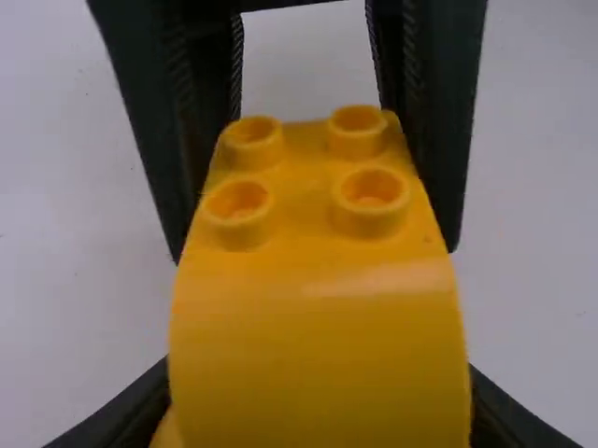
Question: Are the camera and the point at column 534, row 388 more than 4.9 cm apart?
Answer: yes

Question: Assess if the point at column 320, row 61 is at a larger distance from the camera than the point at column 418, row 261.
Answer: yes

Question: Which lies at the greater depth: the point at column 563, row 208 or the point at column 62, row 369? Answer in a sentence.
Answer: The point at column 563, row 208 is farther.

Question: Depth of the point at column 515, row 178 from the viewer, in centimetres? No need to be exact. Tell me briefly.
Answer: 14 cm or so.

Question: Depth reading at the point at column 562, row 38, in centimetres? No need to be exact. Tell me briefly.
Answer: 21 cm.

